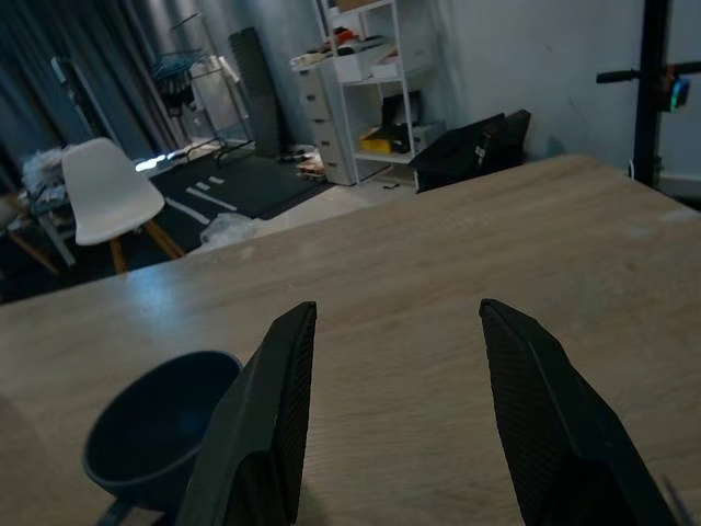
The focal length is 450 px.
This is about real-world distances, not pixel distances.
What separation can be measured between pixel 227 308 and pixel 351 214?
20.6 centimetres

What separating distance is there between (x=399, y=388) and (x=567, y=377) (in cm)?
23.8

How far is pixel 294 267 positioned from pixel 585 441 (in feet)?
1.458

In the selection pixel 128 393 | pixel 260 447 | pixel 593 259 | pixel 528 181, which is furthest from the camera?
pixel 528 181

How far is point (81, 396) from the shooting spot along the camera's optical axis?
1.293ft

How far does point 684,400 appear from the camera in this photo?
0.791 ft

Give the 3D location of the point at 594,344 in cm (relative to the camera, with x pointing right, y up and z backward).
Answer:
(15.8, -5.8, -29.2)

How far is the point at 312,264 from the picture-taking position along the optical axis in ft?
1.622

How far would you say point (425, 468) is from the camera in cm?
24.7

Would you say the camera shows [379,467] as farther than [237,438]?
Yes

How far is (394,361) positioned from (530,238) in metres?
0.192

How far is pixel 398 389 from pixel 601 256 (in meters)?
0.209

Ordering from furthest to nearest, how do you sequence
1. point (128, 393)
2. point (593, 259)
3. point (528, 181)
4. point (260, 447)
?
1. point (528, 181)
2. point (593, 259)
3. point (128, 393)
4. point (260, 447)

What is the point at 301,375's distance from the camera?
0.086 meters

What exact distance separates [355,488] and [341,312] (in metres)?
0.172

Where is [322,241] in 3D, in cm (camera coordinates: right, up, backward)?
(-3.9, 1.8, -53.7)

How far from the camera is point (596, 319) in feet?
1.019

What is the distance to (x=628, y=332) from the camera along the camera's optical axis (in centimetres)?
29.2

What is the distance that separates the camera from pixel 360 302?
405 mm

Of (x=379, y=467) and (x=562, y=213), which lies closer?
(x=379, y=467)

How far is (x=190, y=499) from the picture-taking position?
0.062 meters

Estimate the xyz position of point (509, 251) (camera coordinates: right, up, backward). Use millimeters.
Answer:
(144, 4, -413)
